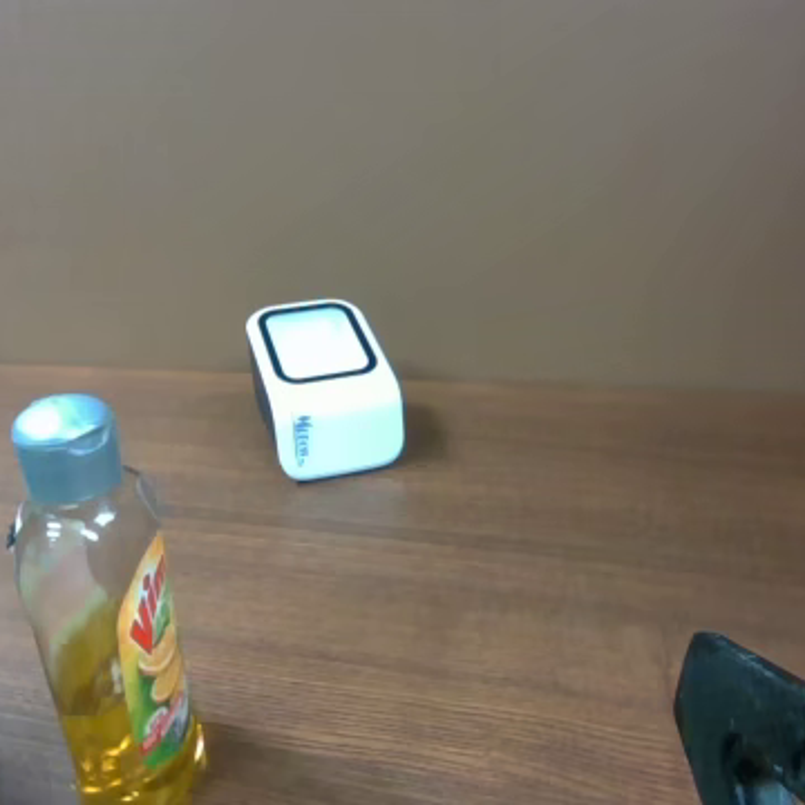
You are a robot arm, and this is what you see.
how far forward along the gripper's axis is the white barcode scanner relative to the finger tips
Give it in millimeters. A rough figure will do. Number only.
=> 371
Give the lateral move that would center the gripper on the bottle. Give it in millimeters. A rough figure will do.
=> 75 to the left
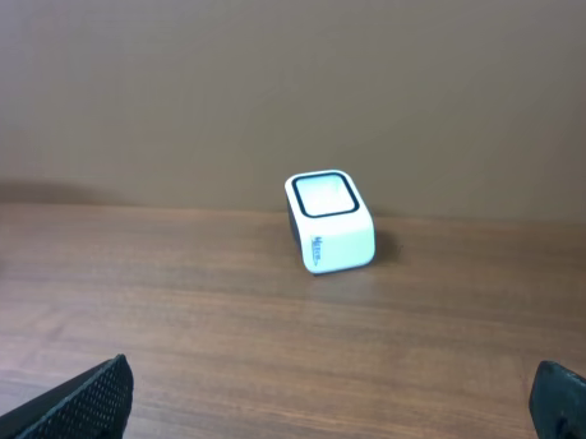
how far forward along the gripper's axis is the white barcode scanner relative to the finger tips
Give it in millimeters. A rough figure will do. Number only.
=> 375
